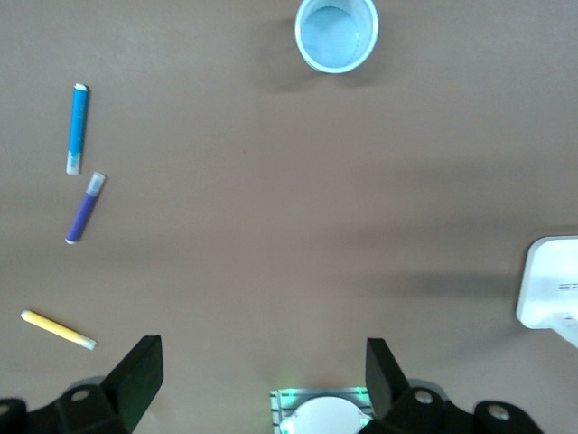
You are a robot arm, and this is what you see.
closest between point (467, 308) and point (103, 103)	point (103, 103)
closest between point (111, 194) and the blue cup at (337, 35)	blue cup at (337, 35)
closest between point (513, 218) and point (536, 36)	point (536, 36)
